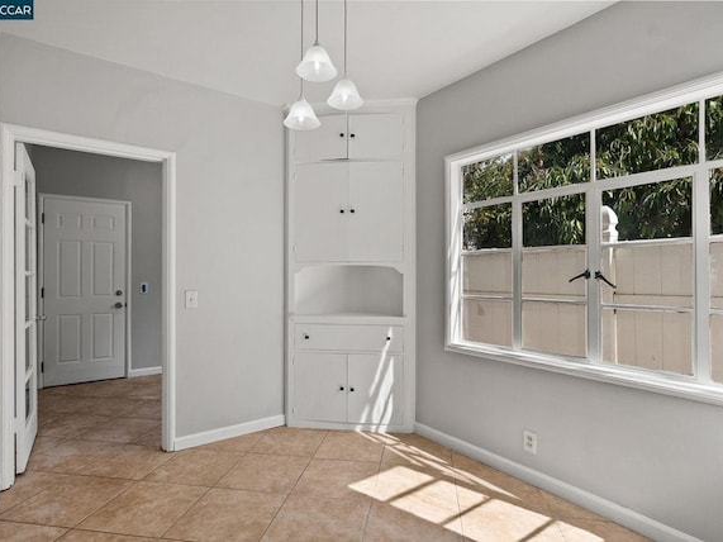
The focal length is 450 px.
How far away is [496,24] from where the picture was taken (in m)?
2.49

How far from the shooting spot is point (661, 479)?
82.0 inches

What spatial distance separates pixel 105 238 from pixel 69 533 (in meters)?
3.86

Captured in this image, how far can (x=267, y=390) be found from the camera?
364cm

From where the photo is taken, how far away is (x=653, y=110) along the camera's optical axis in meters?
2.20

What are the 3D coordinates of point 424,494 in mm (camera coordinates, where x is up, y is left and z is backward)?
(-1248, -353, -2533)

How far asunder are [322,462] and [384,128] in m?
2.49

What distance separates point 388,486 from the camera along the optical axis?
2.62m

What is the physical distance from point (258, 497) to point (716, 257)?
8.35 ft

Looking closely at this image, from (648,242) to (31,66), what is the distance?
3543 millimetres

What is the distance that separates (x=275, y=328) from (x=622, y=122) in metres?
2.75

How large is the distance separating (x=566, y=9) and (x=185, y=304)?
294 centimetres

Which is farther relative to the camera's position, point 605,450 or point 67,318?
point 67,318

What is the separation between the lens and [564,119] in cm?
250

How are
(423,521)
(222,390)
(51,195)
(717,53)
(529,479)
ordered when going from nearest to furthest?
(717,53), (423,521), (529,479), (222,390), (51,195)

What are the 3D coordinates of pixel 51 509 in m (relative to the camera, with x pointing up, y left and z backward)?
(-1.24, 1.61, -2.34)

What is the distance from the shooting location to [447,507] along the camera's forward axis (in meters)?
2.40

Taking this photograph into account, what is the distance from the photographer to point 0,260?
2.48 m

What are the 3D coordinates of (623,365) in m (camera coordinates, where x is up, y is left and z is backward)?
(-0.48, -1.35, -2.33)

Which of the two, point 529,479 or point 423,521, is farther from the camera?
point 529,479

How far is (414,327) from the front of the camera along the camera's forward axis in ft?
11.6

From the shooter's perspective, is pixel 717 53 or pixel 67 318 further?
pixel 67 318

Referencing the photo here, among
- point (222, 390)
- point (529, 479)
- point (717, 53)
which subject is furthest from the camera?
point (222, 390)
